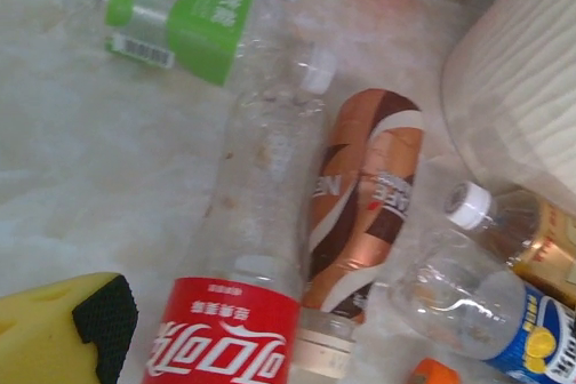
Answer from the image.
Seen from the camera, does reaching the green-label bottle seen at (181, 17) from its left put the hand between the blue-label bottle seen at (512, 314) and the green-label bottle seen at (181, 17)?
No
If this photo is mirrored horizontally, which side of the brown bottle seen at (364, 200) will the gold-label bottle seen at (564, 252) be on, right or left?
Left
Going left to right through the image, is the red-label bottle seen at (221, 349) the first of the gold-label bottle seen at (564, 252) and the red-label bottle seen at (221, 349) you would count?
Yes
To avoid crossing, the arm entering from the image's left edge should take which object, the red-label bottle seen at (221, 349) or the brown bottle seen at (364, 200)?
The red-label bottle
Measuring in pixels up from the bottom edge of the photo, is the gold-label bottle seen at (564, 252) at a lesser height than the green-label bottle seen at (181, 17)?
Yes
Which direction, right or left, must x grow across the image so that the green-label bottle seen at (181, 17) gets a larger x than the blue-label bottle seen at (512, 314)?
Left
